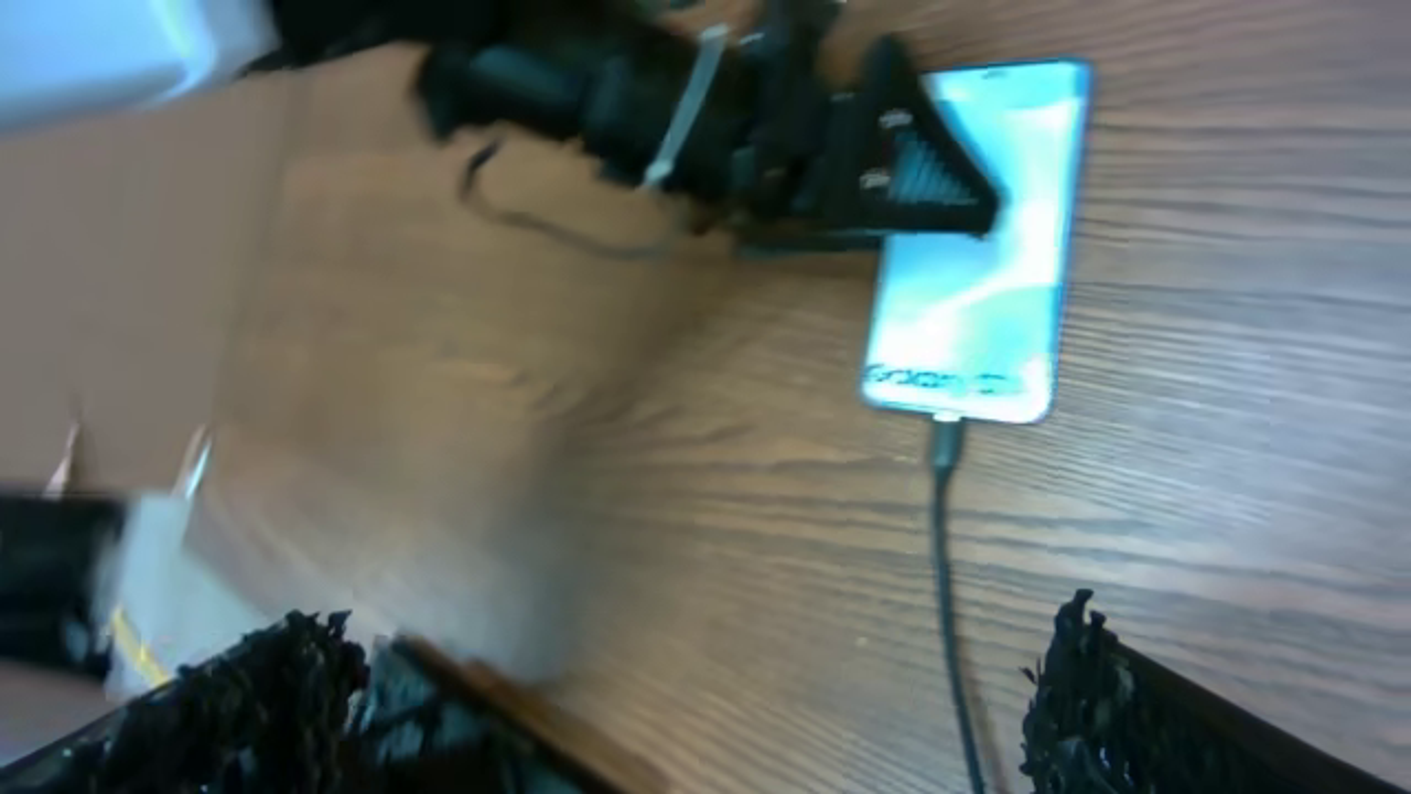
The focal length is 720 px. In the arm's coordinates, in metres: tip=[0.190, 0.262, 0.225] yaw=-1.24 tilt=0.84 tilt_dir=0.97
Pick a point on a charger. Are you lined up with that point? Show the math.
Charger: at (949, 585)
Spot straight below the gripper: (1027, 587)
Offset right in the image ≈ -0.031 m
Offset up in the image ≈ 0.000 m
Image right, in the arm's axes = (cos(yaw), sin(yaw)) = (cos(-1.24), sin(-1.24)) = (0.325, -0.946)
Image up, in the arm's axes = (-sin(yaw), cos(yaw)) = (0.946, 0.325)
Move = offset right · image right + offset up · image up = -0.031 · (0.325, -0.946) + 0.000 · (0.946, 0.325) = (-0.010, 0.029) m
New position = tip + move = (0.190, 0.262) + (-0.010, 0.029) = (0.180, 0.291) m
Length of the move = √((-0.010)² + 0.029²) = 0.031 m
Lined up (within 0.02 m)? 0.031 ≥ 0.02, so no
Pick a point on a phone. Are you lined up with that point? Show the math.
Phone: at (984, 243)
Spot straight below the gripper: (1027, 587)
Offset right in the image ≈ -0.003 m
Offset up in the image ≈ 0.145 m
Image right, in the arm's axes = (cos(yaw), sin(yaw)) = (cos(-1.24), sin(-1.24)) = (0.325, -0.946)
Image up, in the arm's axes = (-sin(yaw), cos(yaw)) = (0.946, 0.325)
Move = offset right · image right + offset up · image up = -0.003 · (0.325, -0.946) + 0.145 · (0.946, 0.325) = (0.136, 0.050) m
New position = tip + move = (0.190, 0.262) + (0.136, 0.050) = (0.326, 0.312) m
Length of the move = √(0.136² + 0.050²) = 0.145 m
Lined up (within 0.02 m)? 0.145 ≥ 0.02, so no
